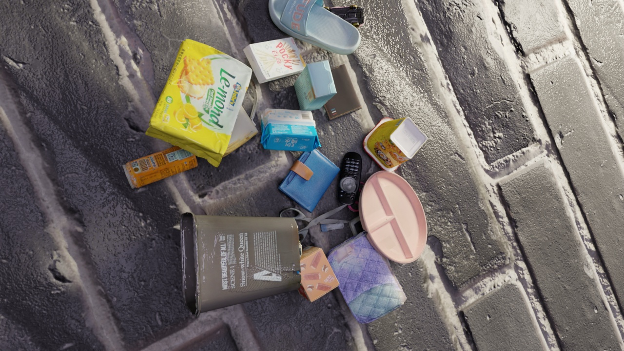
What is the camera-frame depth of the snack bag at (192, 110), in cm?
92.6
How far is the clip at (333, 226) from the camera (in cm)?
108.3
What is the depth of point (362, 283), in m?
1.021
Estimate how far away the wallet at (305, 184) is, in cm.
106.8
